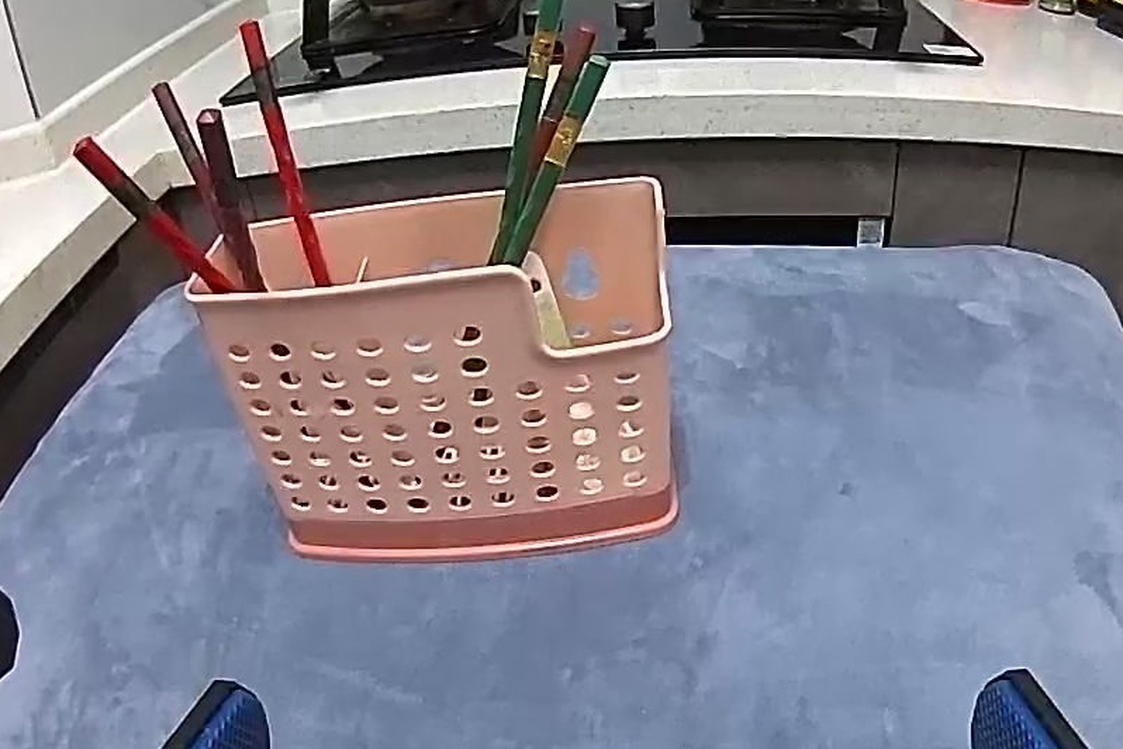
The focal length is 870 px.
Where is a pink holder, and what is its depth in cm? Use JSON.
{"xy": [410, 411], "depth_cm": 33.4}
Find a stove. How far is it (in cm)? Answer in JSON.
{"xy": [731, 4], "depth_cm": 84.5}
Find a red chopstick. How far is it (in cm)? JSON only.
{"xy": [90, 151], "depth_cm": 24.3}
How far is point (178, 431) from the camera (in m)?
0.471
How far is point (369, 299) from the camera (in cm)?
29.7
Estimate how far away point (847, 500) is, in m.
0.399
